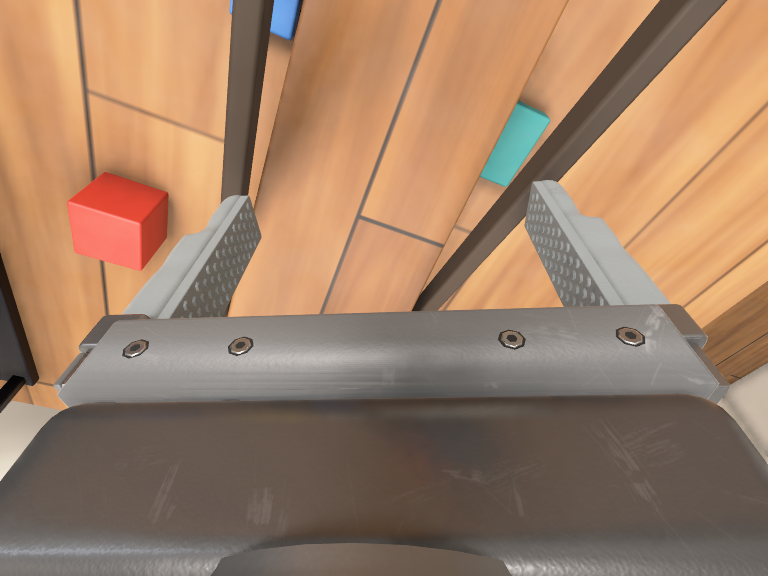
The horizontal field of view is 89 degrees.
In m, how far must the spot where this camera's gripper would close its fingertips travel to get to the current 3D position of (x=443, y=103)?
0.073

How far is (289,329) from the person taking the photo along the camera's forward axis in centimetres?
7.7

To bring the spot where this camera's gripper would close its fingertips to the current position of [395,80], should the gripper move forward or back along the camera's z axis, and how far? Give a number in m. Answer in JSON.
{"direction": "forward", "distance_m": 0.027}

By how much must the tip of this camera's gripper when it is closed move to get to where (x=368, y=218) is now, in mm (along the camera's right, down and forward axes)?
(-11, -8, 61)

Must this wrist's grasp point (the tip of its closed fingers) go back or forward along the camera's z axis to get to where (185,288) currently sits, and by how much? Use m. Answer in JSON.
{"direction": "back", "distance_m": 0.049}

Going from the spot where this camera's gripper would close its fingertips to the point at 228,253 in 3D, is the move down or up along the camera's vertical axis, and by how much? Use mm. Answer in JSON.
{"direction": "down", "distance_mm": 20}

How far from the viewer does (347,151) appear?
0.203 metres

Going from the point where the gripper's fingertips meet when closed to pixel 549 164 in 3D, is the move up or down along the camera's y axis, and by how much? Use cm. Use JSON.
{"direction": "up", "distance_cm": 1.8}

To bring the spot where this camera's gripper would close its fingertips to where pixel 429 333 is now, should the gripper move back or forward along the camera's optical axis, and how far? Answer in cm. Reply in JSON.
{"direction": "back", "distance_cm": 8.7}

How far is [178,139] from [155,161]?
0.027 metres

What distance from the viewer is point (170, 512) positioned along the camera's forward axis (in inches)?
2.01

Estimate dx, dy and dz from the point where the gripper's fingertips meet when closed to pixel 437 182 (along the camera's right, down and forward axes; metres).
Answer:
(0.027, -0.026, 0.053)

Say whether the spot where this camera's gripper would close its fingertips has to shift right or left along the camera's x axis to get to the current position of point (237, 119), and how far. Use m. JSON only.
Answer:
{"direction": "left", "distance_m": 0.060}

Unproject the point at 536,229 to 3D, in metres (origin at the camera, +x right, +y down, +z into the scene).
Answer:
(0.056, -0.022, 0.146)

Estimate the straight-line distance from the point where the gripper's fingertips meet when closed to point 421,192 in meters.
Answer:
0.062

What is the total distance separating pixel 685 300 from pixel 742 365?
5.745 ft

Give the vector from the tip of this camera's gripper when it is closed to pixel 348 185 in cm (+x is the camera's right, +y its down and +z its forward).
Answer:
(-2.1, -2.4, 5.1)

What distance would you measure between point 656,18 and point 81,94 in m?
0.309

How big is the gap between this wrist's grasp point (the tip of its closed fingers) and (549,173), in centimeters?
6.8

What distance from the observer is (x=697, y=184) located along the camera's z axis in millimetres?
283
